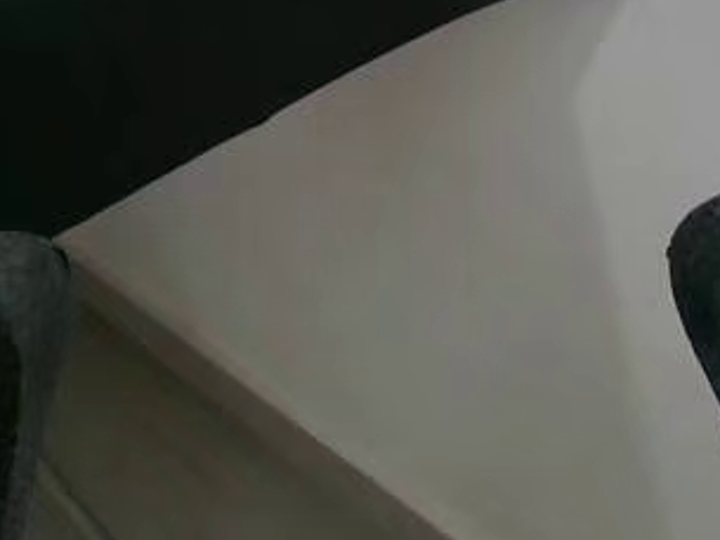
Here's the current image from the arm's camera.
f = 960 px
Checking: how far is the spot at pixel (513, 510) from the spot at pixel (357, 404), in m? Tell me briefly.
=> About 0.16 meters, straight-line.
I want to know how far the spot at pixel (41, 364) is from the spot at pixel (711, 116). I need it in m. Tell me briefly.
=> Looks like 0.50 meters.
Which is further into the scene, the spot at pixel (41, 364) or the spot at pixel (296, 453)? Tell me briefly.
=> The spot at pixel (296, 453), I'd say.
